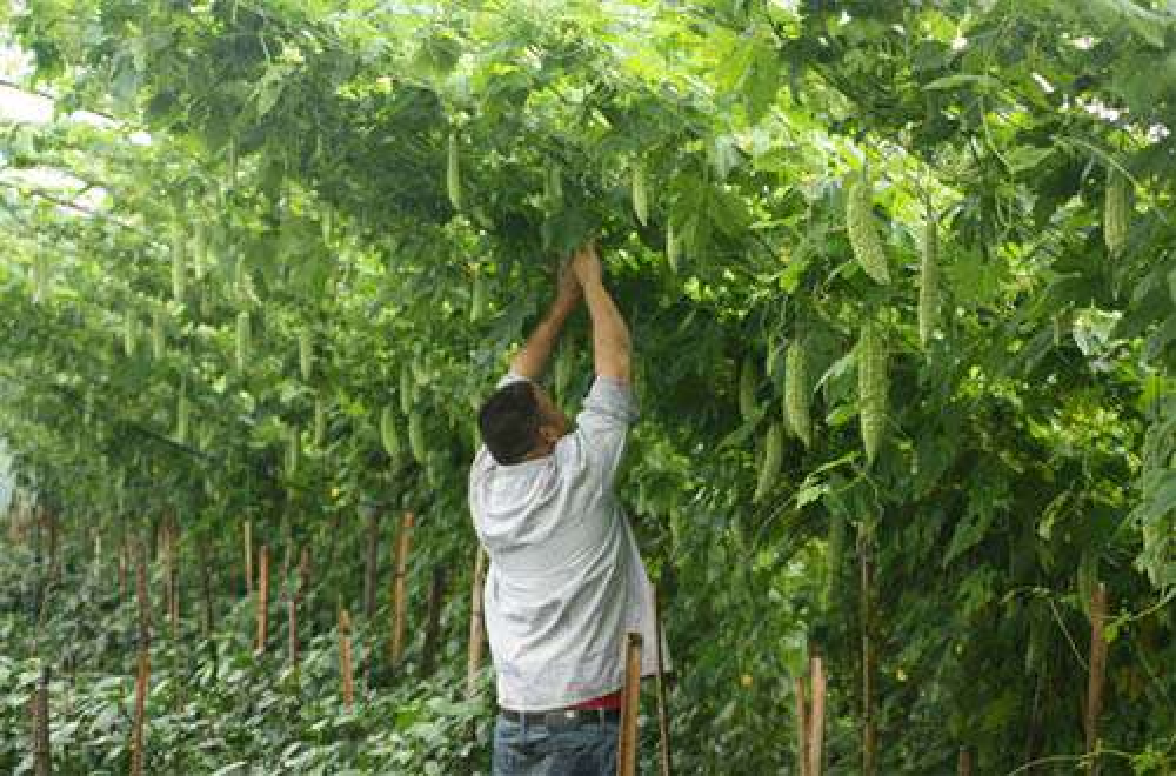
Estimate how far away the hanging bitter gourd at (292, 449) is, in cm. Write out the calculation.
Edges: (295, 426), (290, 479)
Real size ≈ 29.3 cm
Apparent size = √((295 − 290)² + (479 − 426)²) = 53 px
Focal length ≈ 1630 px
Depth = focal length × real size / apparent size = 1630 × 29.3 / 53 = 901.1 cm
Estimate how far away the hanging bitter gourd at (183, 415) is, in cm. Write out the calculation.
Edges: (183, 387), (182, 442)
Real size ≈ 31.5 cm
Apparent size = √((183 − 182)² + (442 − 387)²) = 55 px
Depth = focal length × real size / apparent size = 1630 × 31.5 / 55 = 933.5 cm
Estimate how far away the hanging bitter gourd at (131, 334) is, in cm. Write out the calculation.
Edges: (130, 312), (130, 356)
Real size ≈ 21.6 cm
Apparent size = 356 − 312 = 44 px
Depth = focal length × real size / apparent size = 1630 × 21.6 / 44 = 800.2 cm
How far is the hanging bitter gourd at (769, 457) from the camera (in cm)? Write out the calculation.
Edges: (777, 422), (760, 502)
Real size ≈ 22.8 cm
Apparent size = √((777 − 760)² + (502 − 422)²) = 82 px
Depth = focal length × real size / apparent size = 1630 × 22.8 / 82 = 453.2 cm
